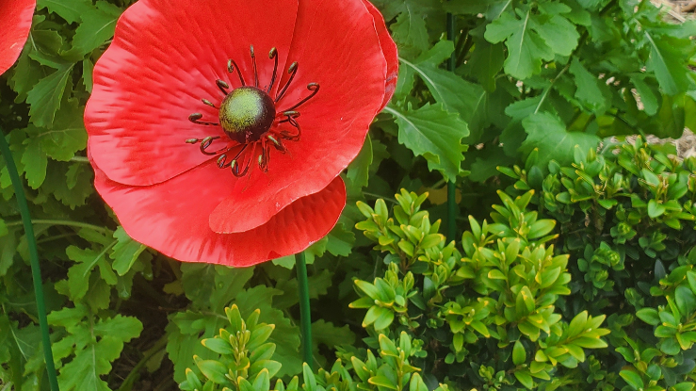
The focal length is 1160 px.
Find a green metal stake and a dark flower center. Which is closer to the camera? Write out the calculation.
Green metal stake: pixel (34, 277), depth ≈ 55.4 cm
Dark flower center: pixel (251, 118), depth ≈ 45.5 cm
Depths: 45.5 < 55.4
Answer: dark flower center
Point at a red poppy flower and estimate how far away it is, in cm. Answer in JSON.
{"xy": [237, 107], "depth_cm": 45.6}
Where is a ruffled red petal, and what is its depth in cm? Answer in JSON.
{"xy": [324, 116], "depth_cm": 45.5}
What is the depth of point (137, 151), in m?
0.466
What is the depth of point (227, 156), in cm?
46.9
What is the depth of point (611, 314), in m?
0.592
